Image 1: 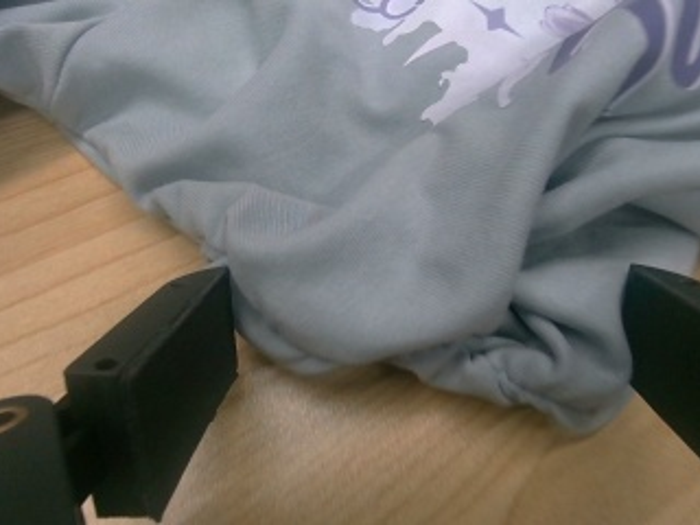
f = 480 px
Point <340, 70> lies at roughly 0.104 metres from the camera.
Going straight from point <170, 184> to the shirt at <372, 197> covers 0.045 metres.
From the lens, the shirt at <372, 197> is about 0.090 metres away.
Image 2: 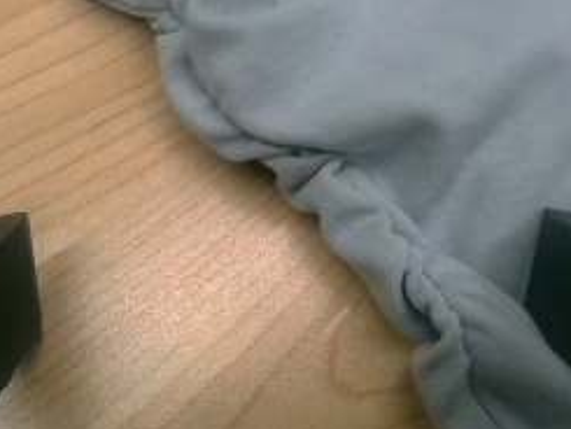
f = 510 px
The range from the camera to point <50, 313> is 0.096 metres.
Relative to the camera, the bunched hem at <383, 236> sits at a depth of 0.089 metres.
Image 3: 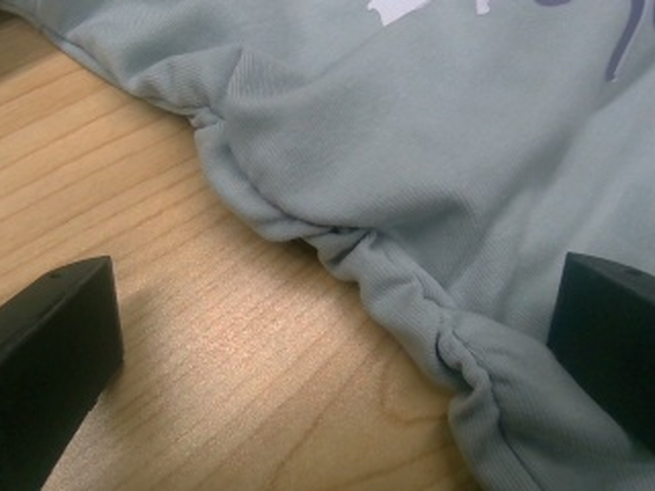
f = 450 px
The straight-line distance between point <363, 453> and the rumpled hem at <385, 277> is 0.037 metres.
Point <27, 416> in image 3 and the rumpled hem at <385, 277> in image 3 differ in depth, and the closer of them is point <27, 416> in image 3.
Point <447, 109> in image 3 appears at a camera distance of 0.101 metres.
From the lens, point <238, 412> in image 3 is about 0.093 metres away.
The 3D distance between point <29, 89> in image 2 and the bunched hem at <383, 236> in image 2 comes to 0.086 metres.
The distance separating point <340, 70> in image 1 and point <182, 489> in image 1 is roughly 0.094 metres.
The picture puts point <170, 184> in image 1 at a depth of 0.103 metres.
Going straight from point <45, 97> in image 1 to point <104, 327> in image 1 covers 0.057 metres.
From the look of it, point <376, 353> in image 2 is 0.101 metres from the camera.
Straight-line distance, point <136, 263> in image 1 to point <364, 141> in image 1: 0.064 metres.
